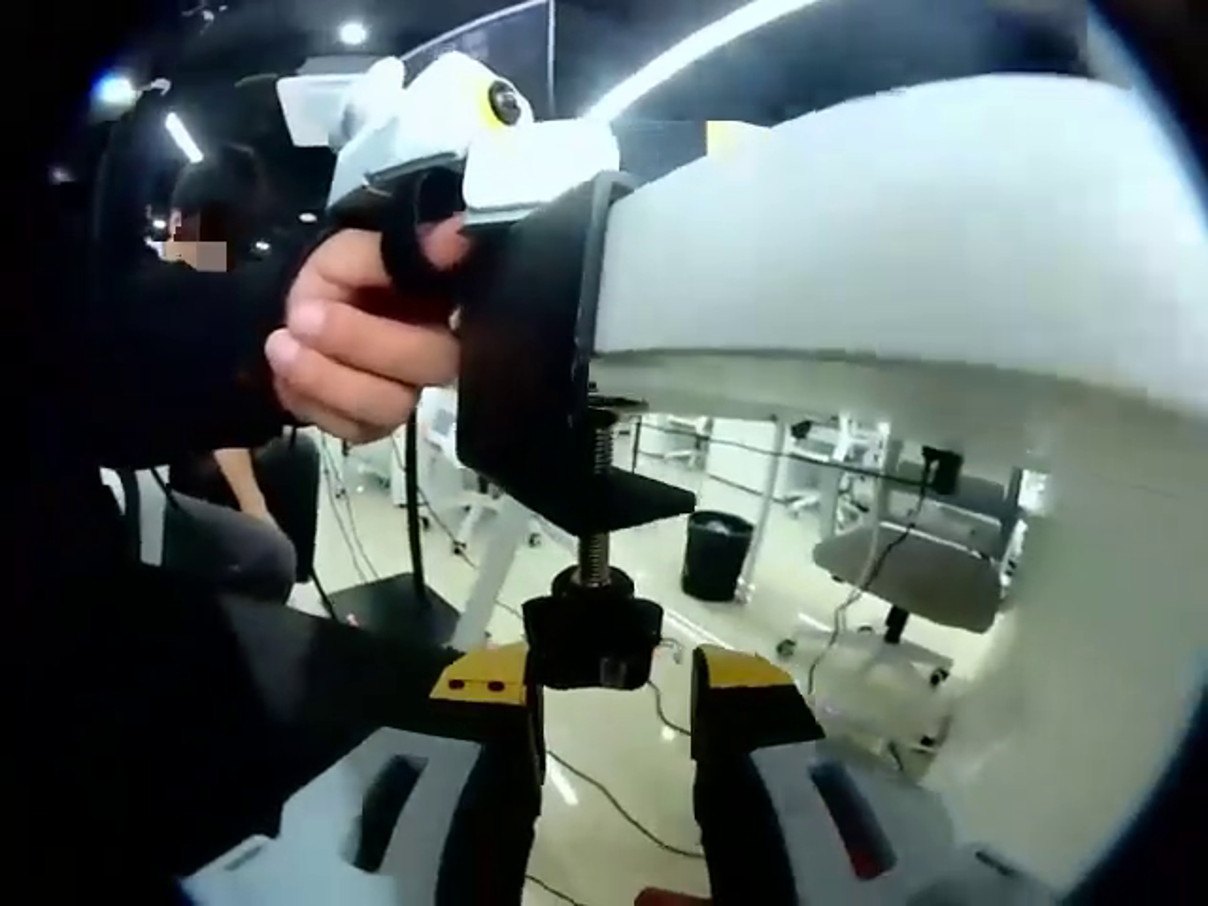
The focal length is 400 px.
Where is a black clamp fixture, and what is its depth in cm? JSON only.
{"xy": [529, 319], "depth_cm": 6.2}
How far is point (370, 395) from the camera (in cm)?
10.9
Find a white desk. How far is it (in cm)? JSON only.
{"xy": [906, 246], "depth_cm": 2.0}
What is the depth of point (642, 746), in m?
0.69
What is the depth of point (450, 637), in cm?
82.4
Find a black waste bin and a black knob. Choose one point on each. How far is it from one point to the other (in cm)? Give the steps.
Black waste bin: at (716, 553), depth ≈ 134.7 cm
Black knob: at (593, 640), depth ≈ 9.3 cm
Offset in the image plane ≈ 45.5 cm
Depth offset = 134.7 - 9.3 = 125.4 cm
Distance = sqrt(offset in the image plane^2 + depth offset^2) = sqrt(45.5^2 + 125.4^2) = 133.4 cm
